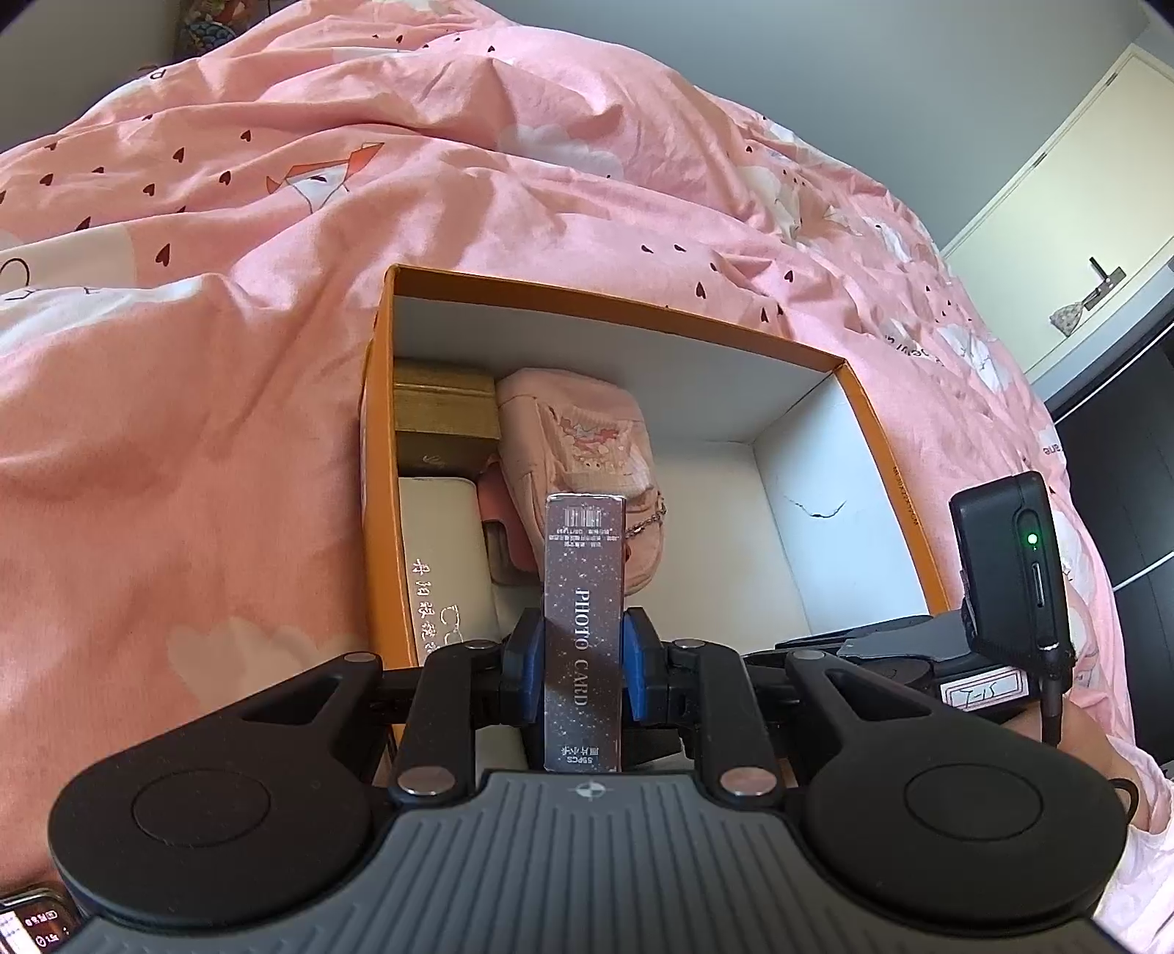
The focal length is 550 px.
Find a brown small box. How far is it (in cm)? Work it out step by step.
Location: (446, 405)
Edges: (445, 475), (447, 365)
Size in the image = √((447 - 445)² + (475 - 365)²) = 110 px
Real size ≈ 5.4 cm
Depth = focal length × real size / size in the image = 550 × 5.4 / 110 = 27.0 cm
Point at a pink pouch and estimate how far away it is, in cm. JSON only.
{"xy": [572, 432], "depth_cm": 28.0}
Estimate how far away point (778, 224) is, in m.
0.643
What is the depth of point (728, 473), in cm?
40.1
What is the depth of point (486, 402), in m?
0.263
